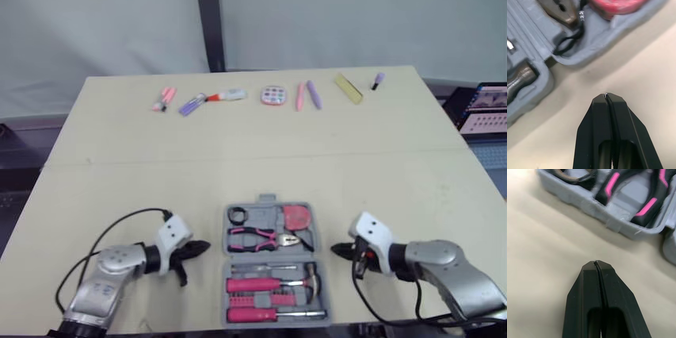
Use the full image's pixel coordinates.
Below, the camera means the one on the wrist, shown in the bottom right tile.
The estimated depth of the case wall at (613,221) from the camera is 4 in.
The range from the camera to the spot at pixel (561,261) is 4 in.
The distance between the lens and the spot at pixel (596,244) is 4 in.
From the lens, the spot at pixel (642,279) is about 4 in away.
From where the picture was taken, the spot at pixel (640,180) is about 5 in away.
